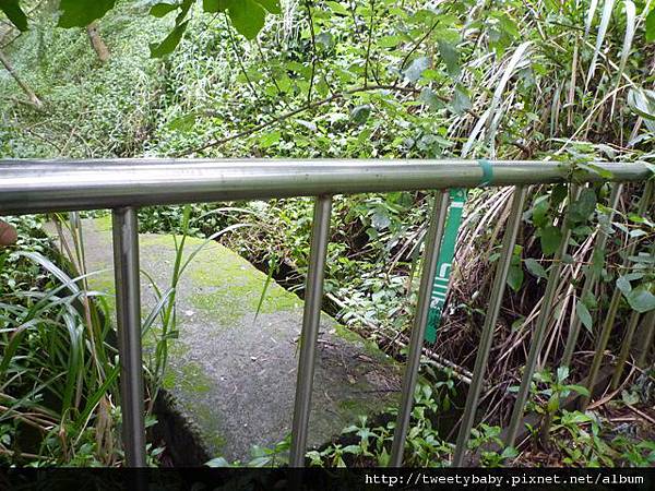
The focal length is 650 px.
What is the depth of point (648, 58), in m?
2.110
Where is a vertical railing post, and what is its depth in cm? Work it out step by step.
Location: (489, 321)
Edge pixels: (456, 465), (520, 186)
Span in pixels = sqrt((520 - 456)**2 + (465 - 186)**2) = 286 px
True span ~ 63.9 cm
Depth = focal length * true span / span in pixels = 650 * 63.9 / 286 = 145.2 cm
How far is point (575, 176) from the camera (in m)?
1.396
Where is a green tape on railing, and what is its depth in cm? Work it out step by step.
Location: (444, 262)
Edge pixels: (429, 342), (460, 189)
Span in pixels = sqrt((460 - 429)**2 + (342 - 189)**2) = 156 px
True span ~ 30.7 cm
Depth = focal length * true span / span in pixels = 650 * 30.7 / 156 = 127.9 cm
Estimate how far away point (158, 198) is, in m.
0.925
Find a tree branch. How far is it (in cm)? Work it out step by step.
Location: (294, 114)
Edge pixels: (174, 155), (418, 90)
Span in pixels = sqrt((418 - 174)**2 + (155 - 90)**2) = 253 px
True span ~ 68.9 cm
Depth = focal length * true span / span in pixels = 650 * 68.9 / 253 = 177.0 cm
